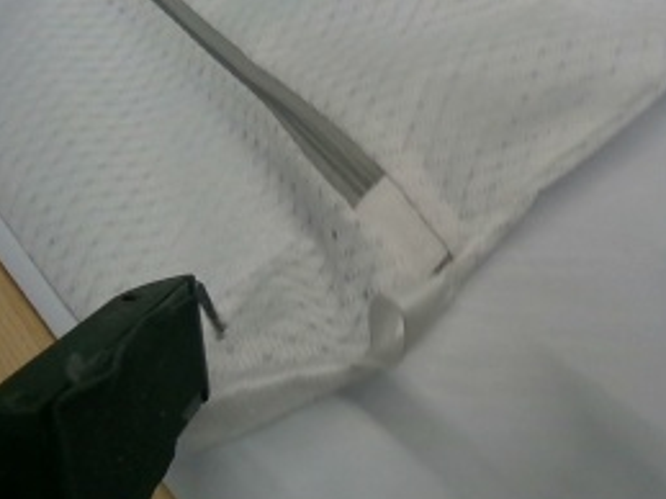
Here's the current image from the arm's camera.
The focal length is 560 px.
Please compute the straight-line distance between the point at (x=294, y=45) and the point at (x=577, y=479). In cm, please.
roughly 16.3cm
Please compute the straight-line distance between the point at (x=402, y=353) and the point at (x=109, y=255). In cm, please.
roughly 9.1cm
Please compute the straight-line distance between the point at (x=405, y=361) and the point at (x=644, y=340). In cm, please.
roughly 6.1cm
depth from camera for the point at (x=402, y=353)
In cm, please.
roughly 14.2cm
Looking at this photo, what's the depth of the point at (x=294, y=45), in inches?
roughly 7.9in
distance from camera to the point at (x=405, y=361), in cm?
roughly 14.3cm
